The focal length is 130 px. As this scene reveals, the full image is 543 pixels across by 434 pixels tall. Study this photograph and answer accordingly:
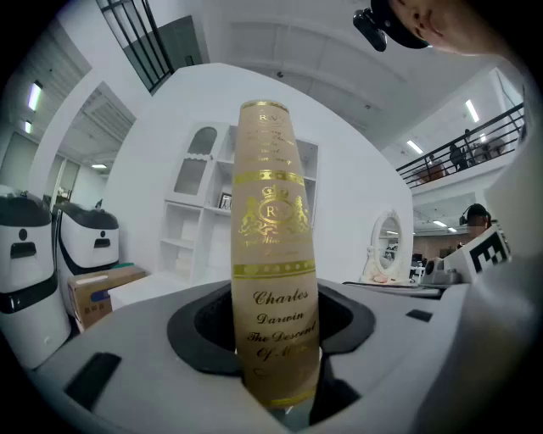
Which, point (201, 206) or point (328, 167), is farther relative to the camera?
point (328, 167)

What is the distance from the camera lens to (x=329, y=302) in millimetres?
68

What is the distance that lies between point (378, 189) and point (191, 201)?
1.802m

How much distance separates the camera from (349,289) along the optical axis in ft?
0.231

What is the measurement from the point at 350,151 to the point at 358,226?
2.764 ft

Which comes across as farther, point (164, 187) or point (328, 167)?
point (328, 167)

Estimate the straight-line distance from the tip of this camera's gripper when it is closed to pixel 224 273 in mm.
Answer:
936

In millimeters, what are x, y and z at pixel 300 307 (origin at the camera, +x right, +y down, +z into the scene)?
(17, 55, 67)

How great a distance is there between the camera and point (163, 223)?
671mm

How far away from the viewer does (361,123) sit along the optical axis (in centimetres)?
228.0

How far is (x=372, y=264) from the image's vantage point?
1031mm

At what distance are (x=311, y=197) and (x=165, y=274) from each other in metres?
1.144

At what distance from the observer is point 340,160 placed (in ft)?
3.829

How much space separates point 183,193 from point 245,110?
31.05 inches

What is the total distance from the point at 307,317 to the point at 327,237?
1.056m

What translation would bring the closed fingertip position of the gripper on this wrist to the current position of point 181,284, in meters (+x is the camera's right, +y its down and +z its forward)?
(-0.613, 0.397, 0.572)

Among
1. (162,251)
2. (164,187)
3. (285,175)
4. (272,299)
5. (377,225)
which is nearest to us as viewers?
(272,299)

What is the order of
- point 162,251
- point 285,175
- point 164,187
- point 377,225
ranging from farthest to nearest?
point 377,225, point 164,187, point 162,251, point 285,175

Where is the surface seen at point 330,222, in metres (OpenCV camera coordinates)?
(0.497, 0.052, 1.049)

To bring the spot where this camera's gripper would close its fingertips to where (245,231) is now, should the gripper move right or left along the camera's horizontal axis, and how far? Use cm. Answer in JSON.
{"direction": "left", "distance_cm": 2.4}

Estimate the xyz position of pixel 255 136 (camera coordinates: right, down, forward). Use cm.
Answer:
(-1.4, -6.8, 9.7)

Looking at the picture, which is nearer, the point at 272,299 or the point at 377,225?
the point at 272,299

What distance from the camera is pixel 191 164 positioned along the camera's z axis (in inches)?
28.91

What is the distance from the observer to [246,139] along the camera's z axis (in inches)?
3.87

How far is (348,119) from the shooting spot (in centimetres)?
222.5

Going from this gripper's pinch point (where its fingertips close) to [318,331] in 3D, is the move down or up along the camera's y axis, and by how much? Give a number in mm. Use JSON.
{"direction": "down", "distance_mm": 36}

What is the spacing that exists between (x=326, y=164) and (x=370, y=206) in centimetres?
64.4
